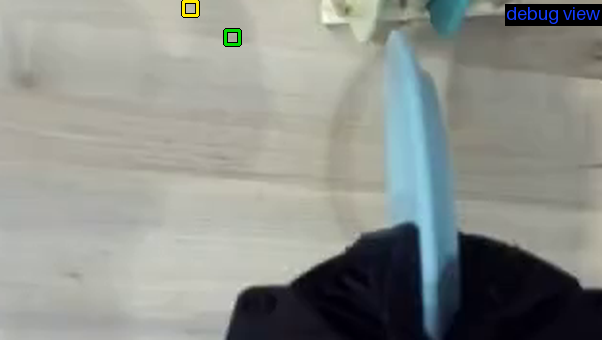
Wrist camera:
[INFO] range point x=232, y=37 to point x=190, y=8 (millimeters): 32
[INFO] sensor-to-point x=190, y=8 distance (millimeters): 482
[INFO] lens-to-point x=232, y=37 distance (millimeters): 482
